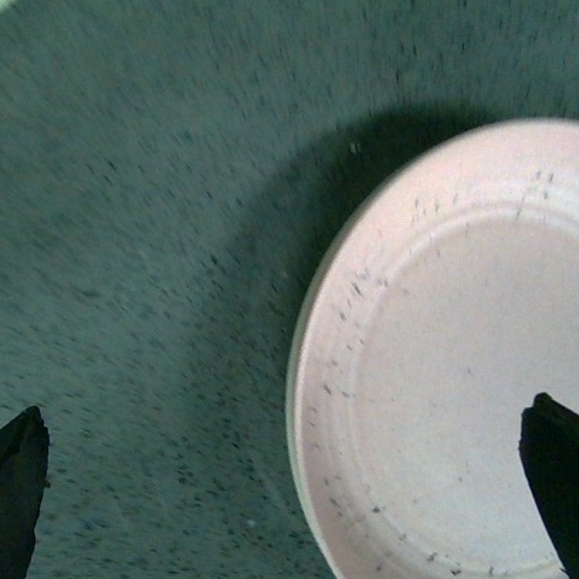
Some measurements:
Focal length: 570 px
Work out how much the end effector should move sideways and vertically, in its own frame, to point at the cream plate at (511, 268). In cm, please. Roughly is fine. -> The gripper should go 12 centimetres to the right and 5 centimetres down.
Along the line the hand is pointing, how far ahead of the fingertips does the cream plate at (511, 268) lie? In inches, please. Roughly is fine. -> 6 inches ahead.
